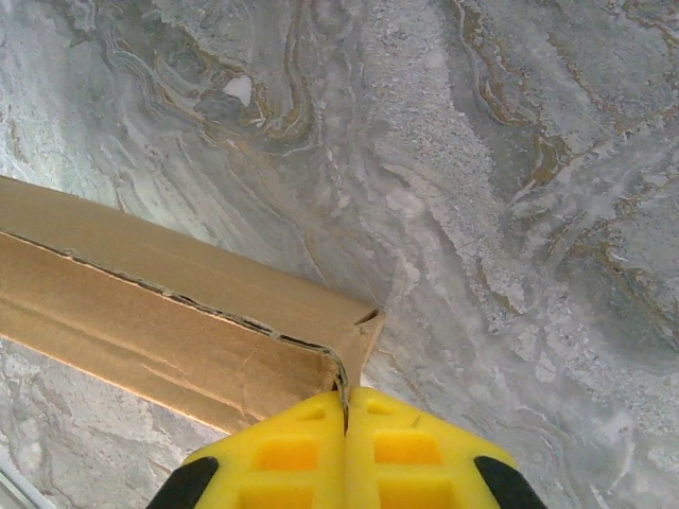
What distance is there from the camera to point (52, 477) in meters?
0.266

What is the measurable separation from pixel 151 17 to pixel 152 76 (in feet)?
0.146

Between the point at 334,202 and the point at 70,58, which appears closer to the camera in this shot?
the point at 334,202

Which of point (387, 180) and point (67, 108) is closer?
point (387, 180)

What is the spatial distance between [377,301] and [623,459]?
158 mm

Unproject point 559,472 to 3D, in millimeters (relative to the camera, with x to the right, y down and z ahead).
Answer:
(121, 120, 226)

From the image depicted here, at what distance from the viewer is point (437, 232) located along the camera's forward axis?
9.76 inches

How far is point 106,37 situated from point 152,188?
119mm

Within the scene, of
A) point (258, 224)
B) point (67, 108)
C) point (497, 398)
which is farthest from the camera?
point (67, 108)

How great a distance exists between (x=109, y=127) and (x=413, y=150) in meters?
0.208

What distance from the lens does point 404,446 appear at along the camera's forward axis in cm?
7.3

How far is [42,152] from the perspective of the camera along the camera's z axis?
290mm

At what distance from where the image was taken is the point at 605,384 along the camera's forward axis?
0.227 meters

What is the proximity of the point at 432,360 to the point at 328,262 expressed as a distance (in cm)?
8.4

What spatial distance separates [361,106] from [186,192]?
12.7cm

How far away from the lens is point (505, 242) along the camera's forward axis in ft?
0.794

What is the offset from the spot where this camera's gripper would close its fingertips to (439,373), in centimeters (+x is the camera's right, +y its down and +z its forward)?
(5.6, 3.4, 14.7)

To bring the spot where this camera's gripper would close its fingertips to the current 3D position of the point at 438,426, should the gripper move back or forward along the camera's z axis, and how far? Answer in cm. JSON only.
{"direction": "back", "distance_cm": 2.0}

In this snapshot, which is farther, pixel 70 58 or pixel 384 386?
pixel 70 58

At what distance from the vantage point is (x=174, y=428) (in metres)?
0.258

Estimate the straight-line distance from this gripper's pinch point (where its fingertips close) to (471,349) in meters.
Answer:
0.165

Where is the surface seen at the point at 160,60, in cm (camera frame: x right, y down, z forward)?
(-12.5, -13.4, 28.4)

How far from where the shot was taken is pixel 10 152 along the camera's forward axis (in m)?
0.294

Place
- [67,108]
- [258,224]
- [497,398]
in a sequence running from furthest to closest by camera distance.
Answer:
[67,108]
[258,224]
[497,398]

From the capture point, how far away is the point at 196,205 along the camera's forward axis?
0.888 feet

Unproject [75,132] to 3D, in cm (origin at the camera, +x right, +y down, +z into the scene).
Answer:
(-18.6, -8.6, 28.8)

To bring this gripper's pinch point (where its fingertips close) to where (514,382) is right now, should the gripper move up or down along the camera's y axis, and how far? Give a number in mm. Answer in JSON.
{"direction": "down", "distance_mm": 37}
